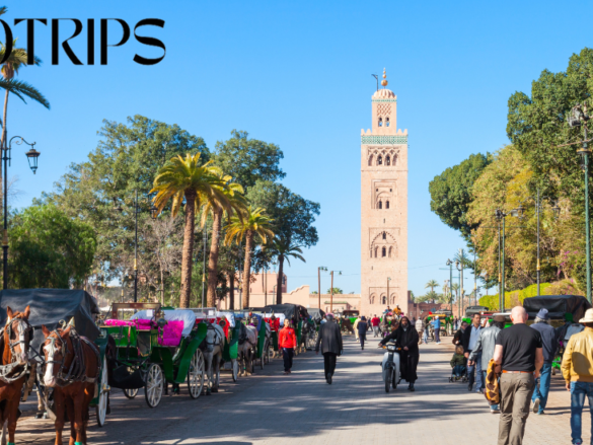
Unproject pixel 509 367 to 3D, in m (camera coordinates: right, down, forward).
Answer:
(2.47, 1.68, 9.52)

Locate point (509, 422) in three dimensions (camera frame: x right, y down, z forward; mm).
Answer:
(2476, 2324, 9530)

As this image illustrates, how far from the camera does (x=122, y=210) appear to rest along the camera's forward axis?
67.6m

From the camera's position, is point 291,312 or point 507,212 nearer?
point 291,312

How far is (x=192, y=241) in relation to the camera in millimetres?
41099

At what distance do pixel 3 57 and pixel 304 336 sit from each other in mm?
21889

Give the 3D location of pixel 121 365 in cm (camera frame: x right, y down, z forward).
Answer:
(-295, 241, 1418)

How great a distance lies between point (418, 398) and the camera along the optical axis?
56.0 ft

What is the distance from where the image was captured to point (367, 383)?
68.6 feet

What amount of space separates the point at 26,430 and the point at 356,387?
29.8 ft

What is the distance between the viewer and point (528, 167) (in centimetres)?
5581

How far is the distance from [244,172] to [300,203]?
604 centimetres

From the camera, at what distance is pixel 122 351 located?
14875 mm

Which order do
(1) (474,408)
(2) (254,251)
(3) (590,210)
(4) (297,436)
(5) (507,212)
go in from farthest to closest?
(2) (254,251)
(5) (507,212)
(3) (590,210)
(1) (474,408)
(4) (297,436)

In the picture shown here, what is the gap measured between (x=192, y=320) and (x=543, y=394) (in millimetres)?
6757

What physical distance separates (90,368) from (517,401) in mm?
5019

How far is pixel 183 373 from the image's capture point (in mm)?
16045

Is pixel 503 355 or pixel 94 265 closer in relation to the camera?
pixel 503 355

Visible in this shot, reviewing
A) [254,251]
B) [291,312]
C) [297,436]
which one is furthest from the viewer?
[254,251]

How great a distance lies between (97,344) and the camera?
12.5 metres

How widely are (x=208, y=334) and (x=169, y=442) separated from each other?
275 inches

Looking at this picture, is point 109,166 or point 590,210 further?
point 109,166

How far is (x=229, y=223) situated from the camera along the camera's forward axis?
6121 centimetres
